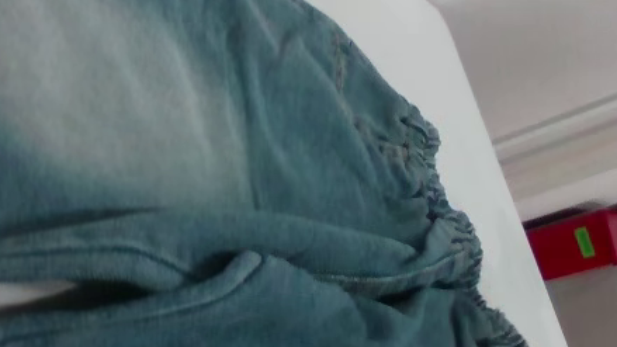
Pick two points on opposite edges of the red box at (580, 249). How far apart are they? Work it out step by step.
Real size ≈ 15.4 cm
Opposite edges: (573, 218), (585, 270)
Size in the image = √((585 - 573)² + (270 - 218)²) = 53 px
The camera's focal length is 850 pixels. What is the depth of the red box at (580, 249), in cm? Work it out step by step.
Distance = focal length × real size / size in the image = 850 × 15.4 / 53 = 247.0 cm
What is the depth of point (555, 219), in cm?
254.3
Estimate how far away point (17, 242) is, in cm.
22.4
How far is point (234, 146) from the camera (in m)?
0.369
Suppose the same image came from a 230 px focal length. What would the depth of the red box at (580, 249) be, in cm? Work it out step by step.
Distance = focal length × real size / size in the image = 230 × 15.4 / 53 = 66.8 cm
